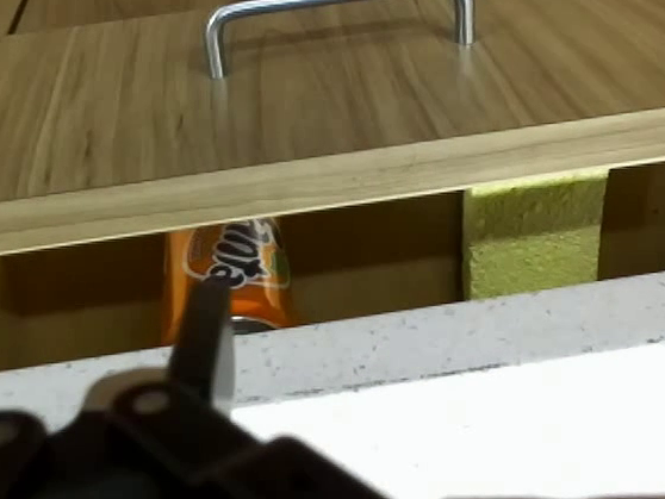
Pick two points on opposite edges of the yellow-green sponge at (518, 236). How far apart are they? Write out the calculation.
Actual size ≈ 6.9 cm
Endpoints: (463, 244), (600, 225)
Apparent size = √((600 - 463)² + (244 - 225)²) = 138 px
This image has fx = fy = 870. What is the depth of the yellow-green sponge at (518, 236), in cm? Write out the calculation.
Depth = focal length · actual size / apparent size = 870 · 6.9 / 138 = 43.5 cm
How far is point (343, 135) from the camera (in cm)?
30.6
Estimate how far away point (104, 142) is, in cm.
32.0
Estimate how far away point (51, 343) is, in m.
0.45
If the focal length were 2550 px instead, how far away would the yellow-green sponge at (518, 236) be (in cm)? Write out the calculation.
Depth = focal length · actual size / apparent size = 2550 · 6.9 / 138 = 127.5 cm
